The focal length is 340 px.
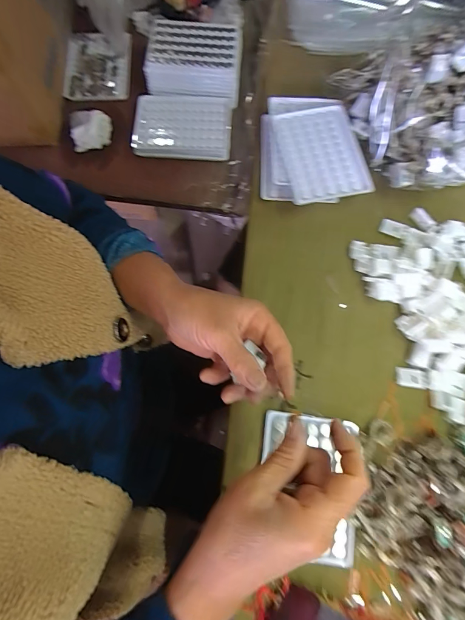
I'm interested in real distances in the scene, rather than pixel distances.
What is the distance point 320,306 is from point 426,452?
0.18m

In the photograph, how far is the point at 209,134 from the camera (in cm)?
47.4

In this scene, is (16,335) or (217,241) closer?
(16,335)

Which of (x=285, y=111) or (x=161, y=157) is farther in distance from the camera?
(x=161, y=157)

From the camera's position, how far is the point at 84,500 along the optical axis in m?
0.27

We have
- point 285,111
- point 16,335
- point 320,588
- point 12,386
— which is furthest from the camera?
point 285,111

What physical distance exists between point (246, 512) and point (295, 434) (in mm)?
58

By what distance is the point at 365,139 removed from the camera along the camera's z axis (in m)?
0.45

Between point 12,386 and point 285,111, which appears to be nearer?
point 12,386

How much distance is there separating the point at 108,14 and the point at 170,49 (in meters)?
0.11

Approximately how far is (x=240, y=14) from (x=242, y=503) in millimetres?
677

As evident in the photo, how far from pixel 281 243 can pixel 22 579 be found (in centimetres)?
36.8

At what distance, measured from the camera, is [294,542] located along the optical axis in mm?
196

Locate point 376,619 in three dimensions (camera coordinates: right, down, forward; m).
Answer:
(0.133, 0.285, 0.316)

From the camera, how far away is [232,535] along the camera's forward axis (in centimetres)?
20.9

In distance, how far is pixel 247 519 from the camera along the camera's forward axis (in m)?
0.21

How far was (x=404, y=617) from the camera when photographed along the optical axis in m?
0.32

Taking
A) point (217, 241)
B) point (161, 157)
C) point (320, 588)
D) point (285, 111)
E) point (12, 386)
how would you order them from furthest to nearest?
point (217, 241), point (161, 157), point (285, 111), point (320, 588), point (12, 386)

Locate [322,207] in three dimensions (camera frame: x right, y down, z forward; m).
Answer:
(0.112, -0.129, 0.428)

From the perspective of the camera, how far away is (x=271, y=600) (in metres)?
0.32

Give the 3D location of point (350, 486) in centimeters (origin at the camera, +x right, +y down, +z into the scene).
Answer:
(7.2, 10.7, 20.8)

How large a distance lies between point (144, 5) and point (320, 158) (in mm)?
400

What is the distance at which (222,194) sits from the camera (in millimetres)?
481
